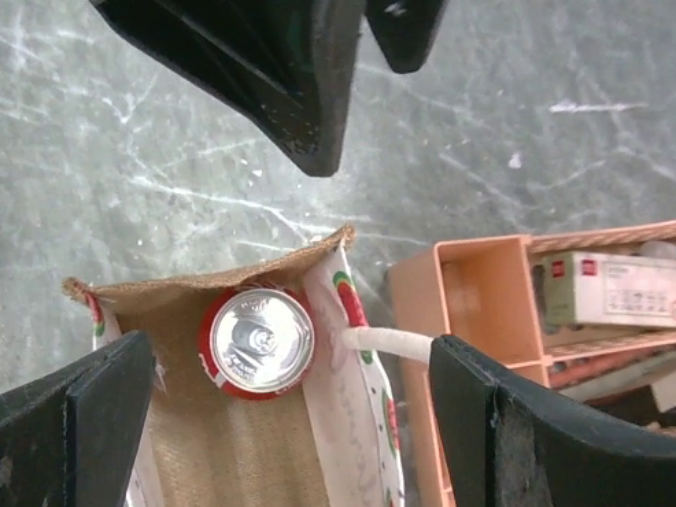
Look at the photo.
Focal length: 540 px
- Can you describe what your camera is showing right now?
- Black gripper fingers are held over an open bag with a red and silver can inside, next to an orange-pink basket of assorted items on a scuffed grey surface.
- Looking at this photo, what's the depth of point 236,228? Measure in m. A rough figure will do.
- 0.40 metres
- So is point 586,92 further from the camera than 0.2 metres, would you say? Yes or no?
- Yes
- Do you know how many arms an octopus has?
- An octopus has eight arms.
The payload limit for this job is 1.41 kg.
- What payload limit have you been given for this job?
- The payload limit is 1.41 kg.
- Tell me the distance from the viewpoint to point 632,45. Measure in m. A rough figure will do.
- 0.53 metres
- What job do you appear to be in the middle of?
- Packing or unpacking a bag
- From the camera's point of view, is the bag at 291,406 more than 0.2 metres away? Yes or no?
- Yes
